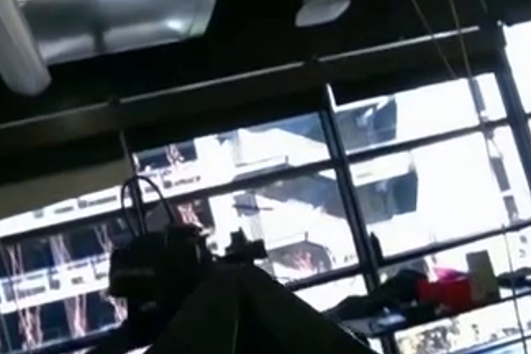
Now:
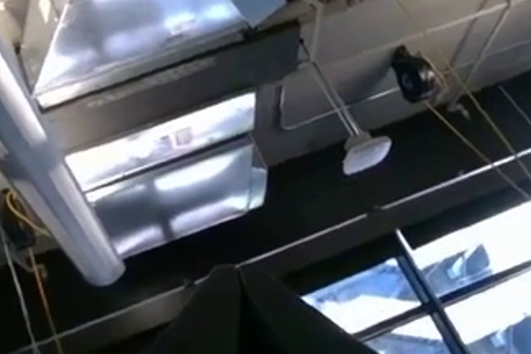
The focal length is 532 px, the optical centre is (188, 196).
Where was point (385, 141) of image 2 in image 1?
[344, 0]
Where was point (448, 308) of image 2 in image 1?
[352, 165]
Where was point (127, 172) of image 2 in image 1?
out of view
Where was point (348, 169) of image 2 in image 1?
[299, 21]
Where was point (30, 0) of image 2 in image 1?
out of view
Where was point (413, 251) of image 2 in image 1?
[337, 108]
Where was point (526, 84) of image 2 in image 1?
out of view
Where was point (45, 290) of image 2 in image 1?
out of view
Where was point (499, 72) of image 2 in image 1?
out of view
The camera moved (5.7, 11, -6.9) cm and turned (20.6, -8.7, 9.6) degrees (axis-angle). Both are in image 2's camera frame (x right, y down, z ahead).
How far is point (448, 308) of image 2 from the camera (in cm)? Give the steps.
In image 1: (352, 165)
Lens distortion: small
With the camera's turn undone = (352, 165) rotated by (-20.6, 8.7, -9.6) degrees = (463, 327)
Shift in y = 327 - 308 = 19 px
Pixels from centre = 327 - 196 = 131 px
Depth = (focal length * move down - pixels from centre * move ahead) / shift = (532 * 11 - 131 * (-6.9)) / 19 = (5852 - (-903.9)) / 19 = 6755.9 / 19 = 355.6 cm
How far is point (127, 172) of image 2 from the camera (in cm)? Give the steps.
In image 1: out of view, so can't triangulate
Estimated depth ≈ 283.4 cm
